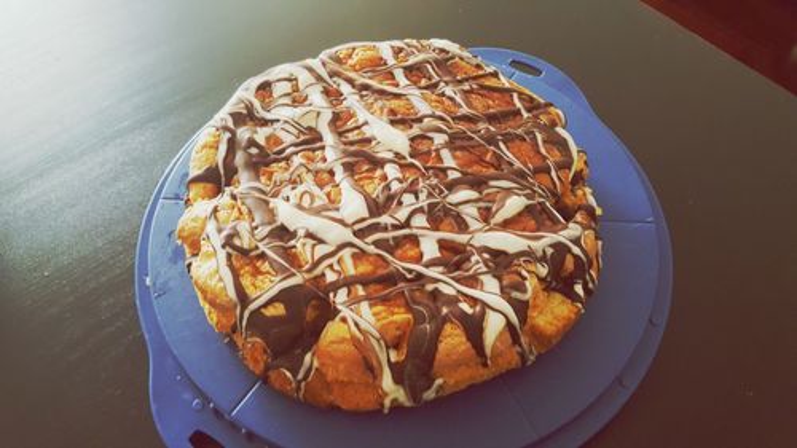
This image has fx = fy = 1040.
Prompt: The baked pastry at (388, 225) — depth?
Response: 63.4 cm

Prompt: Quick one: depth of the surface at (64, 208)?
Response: 75.2 cm

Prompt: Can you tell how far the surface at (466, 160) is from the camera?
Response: 68.1 cm

